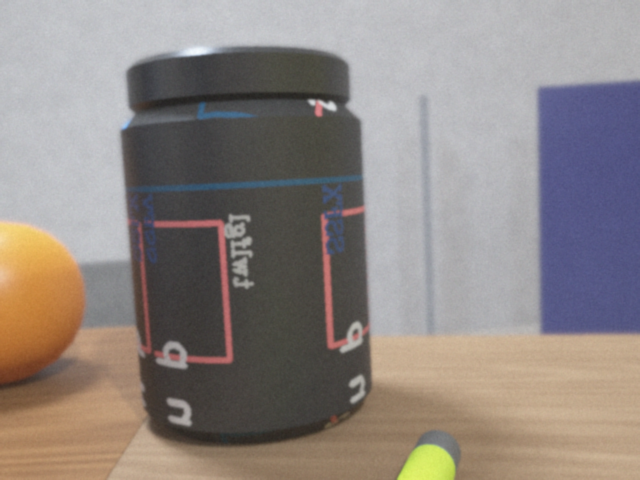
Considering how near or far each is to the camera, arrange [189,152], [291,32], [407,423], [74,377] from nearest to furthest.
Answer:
[189,152], [407,423], [74,377], [291,32]

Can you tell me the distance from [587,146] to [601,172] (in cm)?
12.5

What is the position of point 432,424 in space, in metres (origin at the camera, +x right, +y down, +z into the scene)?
(0.035, 0.058, 0.204)

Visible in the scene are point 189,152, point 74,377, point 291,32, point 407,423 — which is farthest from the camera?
point 291,32

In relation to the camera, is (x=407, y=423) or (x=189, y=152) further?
(x=407, y=423)

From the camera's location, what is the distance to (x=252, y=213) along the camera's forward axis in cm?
18.2

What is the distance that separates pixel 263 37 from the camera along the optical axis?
3.505 meters

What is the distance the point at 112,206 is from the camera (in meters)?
3.395

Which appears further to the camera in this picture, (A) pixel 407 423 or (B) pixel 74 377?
(B) pixel 74 377

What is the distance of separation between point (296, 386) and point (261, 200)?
0.181 feet

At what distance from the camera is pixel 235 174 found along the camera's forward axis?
0.181m

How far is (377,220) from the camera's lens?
3762 mm

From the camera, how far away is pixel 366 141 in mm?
3701

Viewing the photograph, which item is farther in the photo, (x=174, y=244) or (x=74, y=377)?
(x=74, y=377)

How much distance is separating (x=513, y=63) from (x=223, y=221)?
4018 mm

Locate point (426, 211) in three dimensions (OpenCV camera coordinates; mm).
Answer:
(435, -116, 2663)

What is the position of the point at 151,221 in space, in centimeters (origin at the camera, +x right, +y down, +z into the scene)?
(-4.9, -0.5, 19.1)

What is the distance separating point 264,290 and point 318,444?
5.0 cm

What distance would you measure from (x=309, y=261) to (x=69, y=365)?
0.504 feet

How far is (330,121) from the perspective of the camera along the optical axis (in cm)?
19.1

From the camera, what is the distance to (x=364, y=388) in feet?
0.693

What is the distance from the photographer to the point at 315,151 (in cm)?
18.8

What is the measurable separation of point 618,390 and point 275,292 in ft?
0.420
